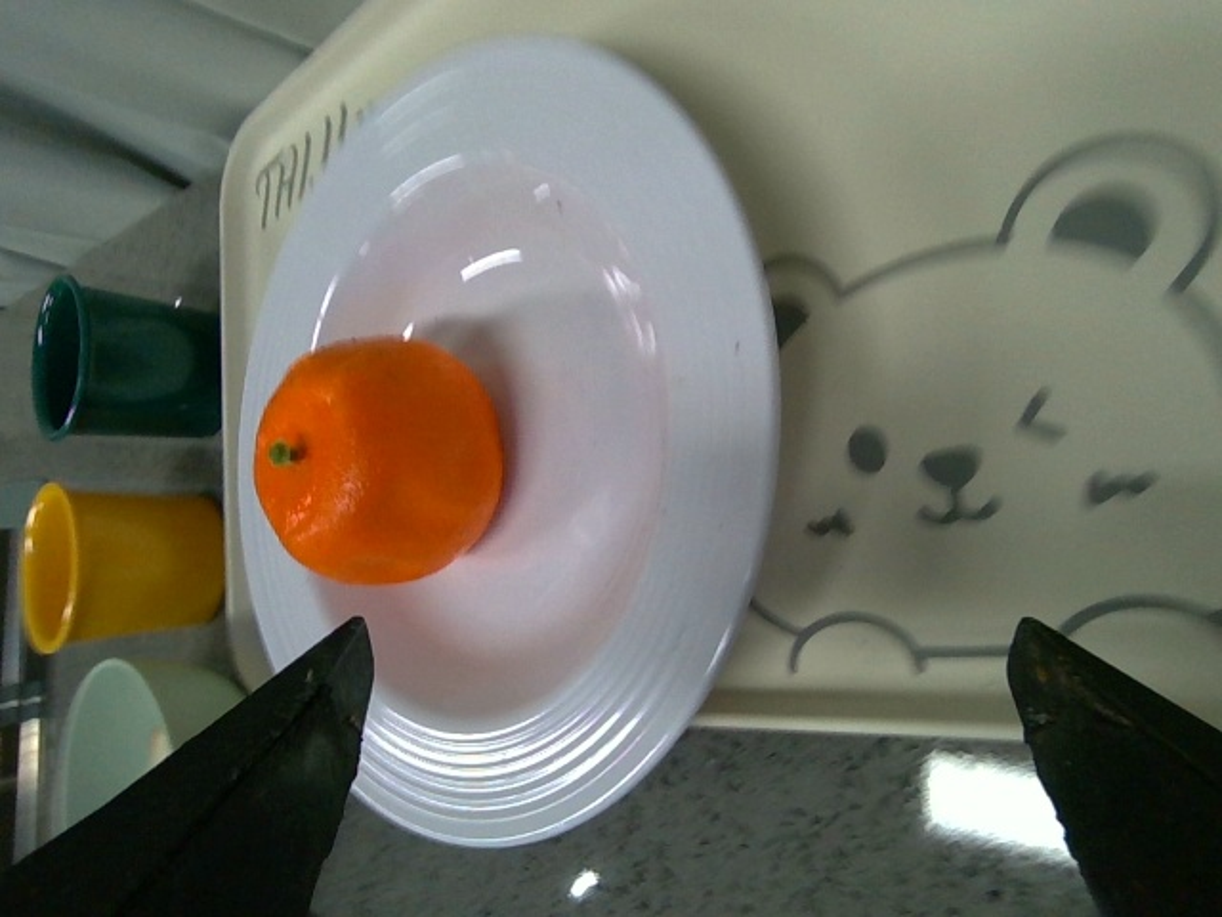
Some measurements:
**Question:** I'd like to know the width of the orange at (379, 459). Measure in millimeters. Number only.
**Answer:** 70

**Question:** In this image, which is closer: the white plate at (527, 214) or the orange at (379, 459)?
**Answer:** orange

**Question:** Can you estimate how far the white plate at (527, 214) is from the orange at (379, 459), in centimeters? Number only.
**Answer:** 8.8

